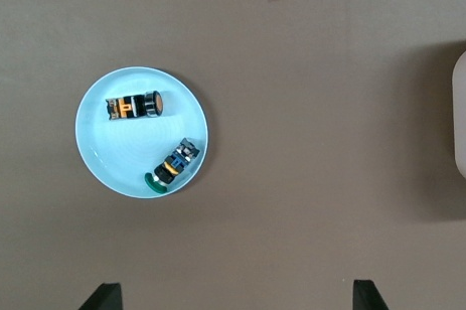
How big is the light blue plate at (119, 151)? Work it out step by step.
Real size ≈ 18.5 cm
Edge pixels: (75, 132), (207, 132)
Apparent size = 207 − 75 = 132 px
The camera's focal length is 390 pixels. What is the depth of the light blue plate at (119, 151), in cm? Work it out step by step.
Depth = focal length × real size ÷ apparent size = 390 × 18.5 ÷ 132 = 54.7 cm
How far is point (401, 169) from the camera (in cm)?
55.7
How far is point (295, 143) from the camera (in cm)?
55.4
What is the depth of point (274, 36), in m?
0.53
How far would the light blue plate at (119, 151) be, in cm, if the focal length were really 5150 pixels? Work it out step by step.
Depth = focal length × real size ÷ apparent size = 5150 × 18.5 ÷ 132 = 721.8 cm
